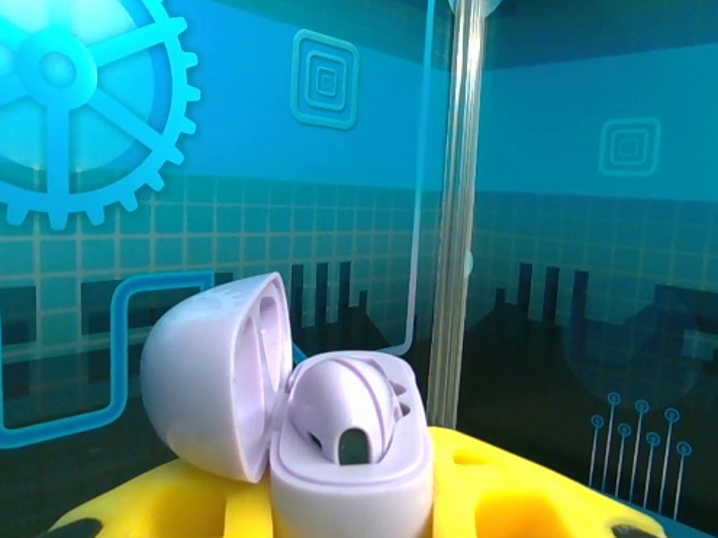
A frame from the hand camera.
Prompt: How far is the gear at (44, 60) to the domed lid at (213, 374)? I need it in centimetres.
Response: 54.5

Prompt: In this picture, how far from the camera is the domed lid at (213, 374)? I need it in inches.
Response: 2.5

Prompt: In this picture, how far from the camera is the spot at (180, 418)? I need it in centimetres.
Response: 6.6

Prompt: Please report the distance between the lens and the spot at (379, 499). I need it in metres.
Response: 0.061

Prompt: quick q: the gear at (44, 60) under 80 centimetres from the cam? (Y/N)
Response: Y

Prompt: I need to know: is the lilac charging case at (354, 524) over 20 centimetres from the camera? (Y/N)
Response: N

